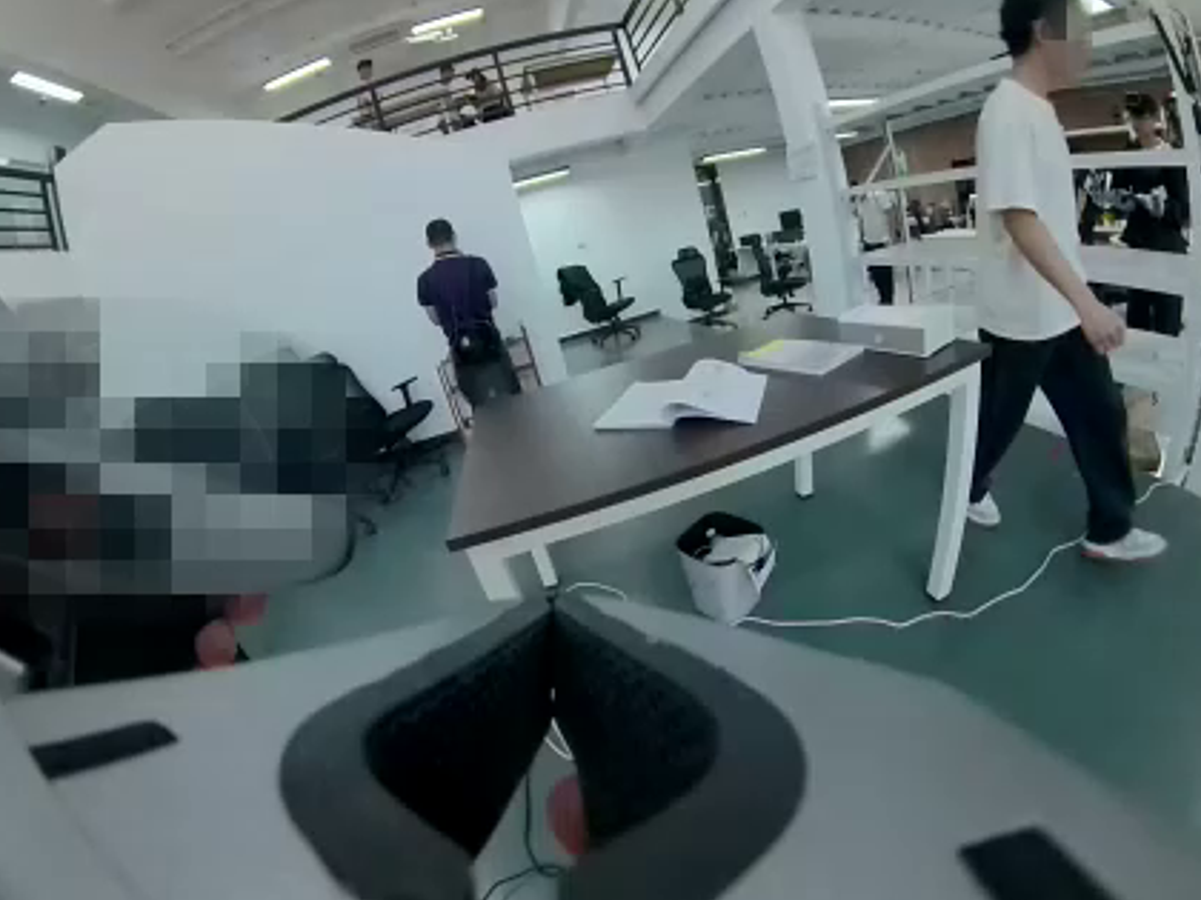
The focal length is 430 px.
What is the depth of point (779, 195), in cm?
552.7
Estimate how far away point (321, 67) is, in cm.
440.8
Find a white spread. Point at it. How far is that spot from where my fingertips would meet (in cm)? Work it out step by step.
Where the fingertips would meet: at (527, 593), depth ≈ 10.7 cm
White spread: at (687, 395), depth ≈ 86.8 cm
Ahead = object depth − fingertip depth = 86.8 − 10.7 = 76.1 cm
Right of the fingertips ≈ 28.2 cm
Down from the fingertips ≈ -4.2 cm
Total distance = √(ahead² + right² + down²) = √(76.1² + 28.2² + (-4.2)²) = 81.3 cm
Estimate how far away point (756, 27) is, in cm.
220.6
